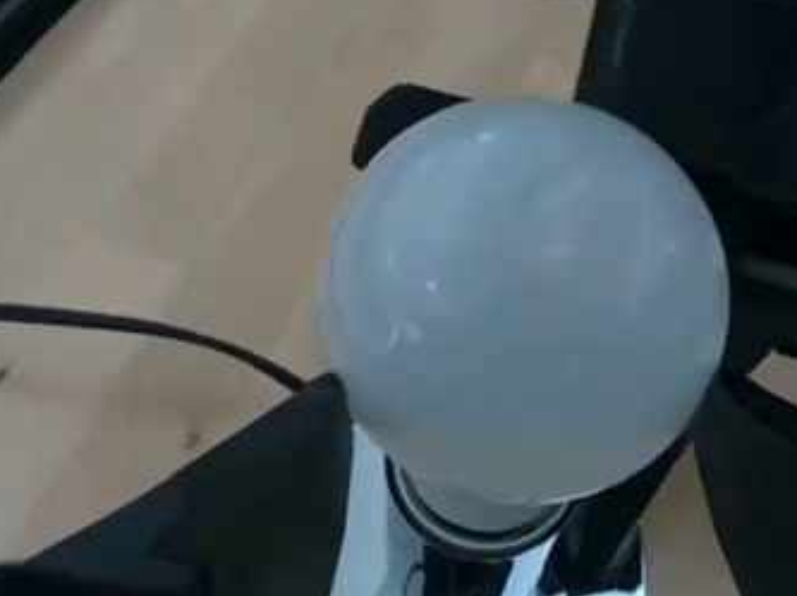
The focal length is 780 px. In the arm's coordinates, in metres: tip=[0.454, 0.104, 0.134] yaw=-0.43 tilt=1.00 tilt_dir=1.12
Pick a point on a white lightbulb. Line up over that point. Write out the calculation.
White lightbulb: pixel (530, 293)
Spot straight below the gripper: (523, 410)
Gap right in the picture ≈ 0.000 m
Gap up in the picture ≈ 0.005 m
Picture right, in the arm's axes = (cos(yaw), sin(yaw)) = (cos(-0.43), sin(-0.43)) = (0.909, -0.417)
Picture up, in the arm's axes = (-sin(yaw), cos(yaw)) = (0.417, 0.909)
Move = gap right · picture right + gap up · picture up = 0.000 · (0.909, -0.417) + 0.005 · (0.417, 0.909) = (0.002, 0.005) m
Target = tip + move = (0.454, 0.104) + (0.002, 0.005) = (0.456, 0.109) m
Distance to move = √(0.002² + 0.005²) = 0.005 m
Lined up to begin with (within 0.02 m)? 0.005 < 0.02, so yes
